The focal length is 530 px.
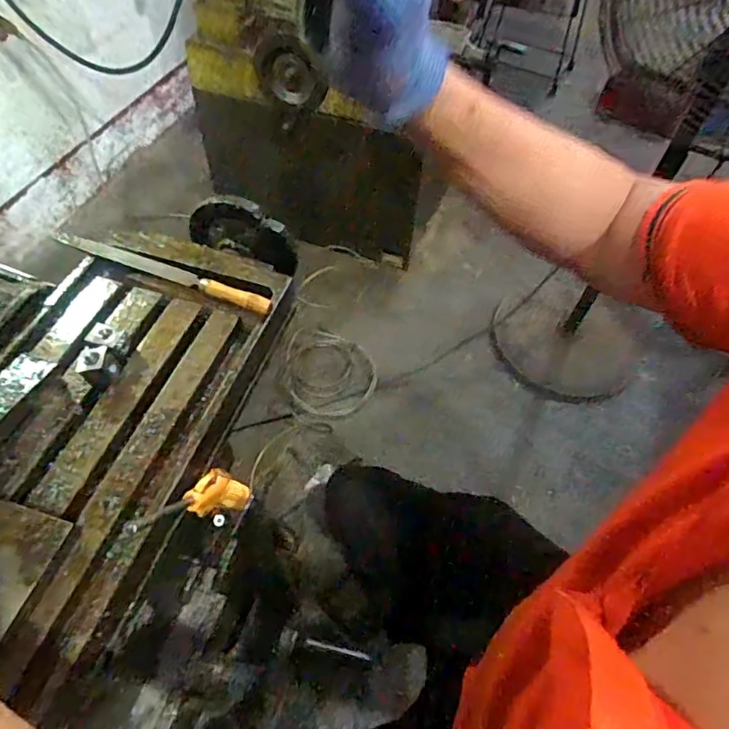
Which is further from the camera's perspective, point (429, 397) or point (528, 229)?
point (429, 397)

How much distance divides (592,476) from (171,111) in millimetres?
2210

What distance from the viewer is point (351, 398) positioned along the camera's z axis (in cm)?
154.2

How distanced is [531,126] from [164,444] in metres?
0.40

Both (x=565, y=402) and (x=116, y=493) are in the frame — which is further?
(x=565, y=402)

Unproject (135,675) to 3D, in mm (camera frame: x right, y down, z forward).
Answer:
(-225, 307, 521)

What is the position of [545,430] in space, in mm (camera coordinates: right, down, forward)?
(534, 194, 1555)

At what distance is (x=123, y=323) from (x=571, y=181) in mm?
455

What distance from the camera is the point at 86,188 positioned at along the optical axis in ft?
6.41

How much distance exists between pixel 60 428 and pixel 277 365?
102.6 centimetres

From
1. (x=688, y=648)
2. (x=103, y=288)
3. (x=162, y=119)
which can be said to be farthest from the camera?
(x=162, y=119)

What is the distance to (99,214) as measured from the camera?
5.970 feet

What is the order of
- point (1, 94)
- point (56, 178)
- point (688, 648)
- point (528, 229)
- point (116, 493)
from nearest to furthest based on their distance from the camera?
1. point (688, 648)
2. point (528, 229)
3. point (116, 493)
4. point (1, 94)
5. point (56, 178)

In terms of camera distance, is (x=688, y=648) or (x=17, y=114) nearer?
(x=688, y=648)

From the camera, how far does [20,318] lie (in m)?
0.55

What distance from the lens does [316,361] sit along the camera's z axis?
1570 millimetres

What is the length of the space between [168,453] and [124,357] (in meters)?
0.12

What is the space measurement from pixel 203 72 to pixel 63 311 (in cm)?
126.7

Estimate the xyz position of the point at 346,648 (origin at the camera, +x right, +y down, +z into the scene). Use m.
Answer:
(-0.021, 0.330, 0.613)

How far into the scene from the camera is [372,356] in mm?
1638

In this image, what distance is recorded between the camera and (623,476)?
4.825 ft

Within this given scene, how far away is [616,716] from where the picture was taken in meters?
0.17

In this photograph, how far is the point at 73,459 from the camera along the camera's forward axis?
472 millimetres
